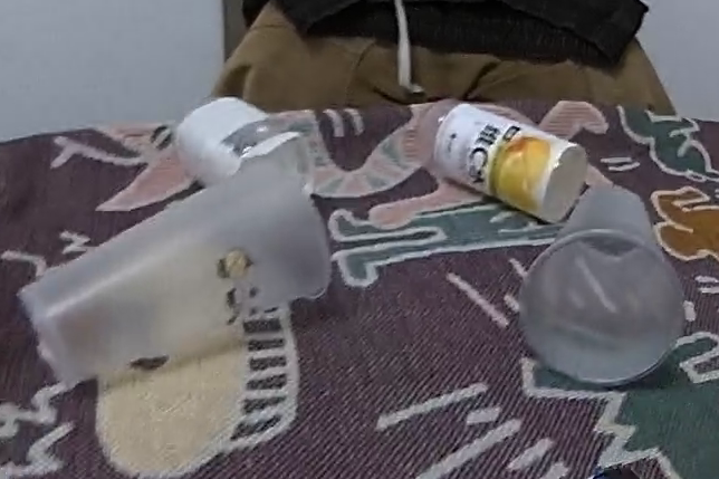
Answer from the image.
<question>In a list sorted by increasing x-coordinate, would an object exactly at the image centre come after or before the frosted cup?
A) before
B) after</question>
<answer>B</answer>
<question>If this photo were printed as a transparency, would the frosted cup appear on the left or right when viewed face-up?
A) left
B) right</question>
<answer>A</answer>
